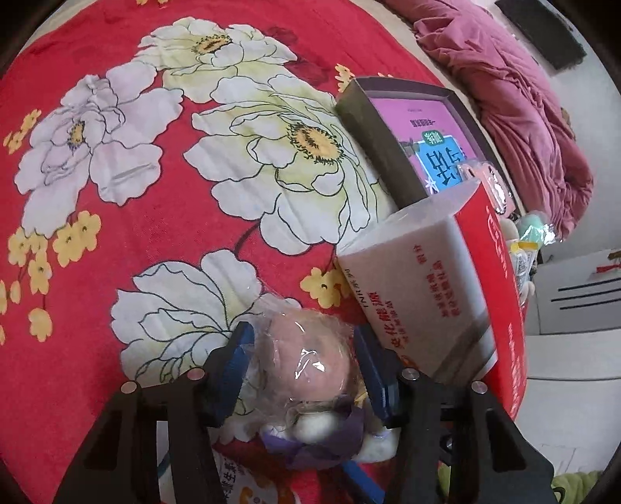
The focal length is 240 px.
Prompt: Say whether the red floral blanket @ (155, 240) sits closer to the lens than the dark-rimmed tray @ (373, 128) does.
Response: yes

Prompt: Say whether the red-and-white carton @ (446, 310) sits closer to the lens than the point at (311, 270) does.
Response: yes

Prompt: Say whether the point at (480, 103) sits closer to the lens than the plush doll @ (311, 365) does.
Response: no

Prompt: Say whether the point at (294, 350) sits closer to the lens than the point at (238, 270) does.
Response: yes

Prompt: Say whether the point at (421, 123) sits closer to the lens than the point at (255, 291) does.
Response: no

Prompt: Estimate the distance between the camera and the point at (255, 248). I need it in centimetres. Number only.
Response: 13.0

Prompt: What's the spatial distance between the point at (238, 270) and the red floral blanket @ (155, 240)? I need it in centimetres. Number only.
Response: 5.0

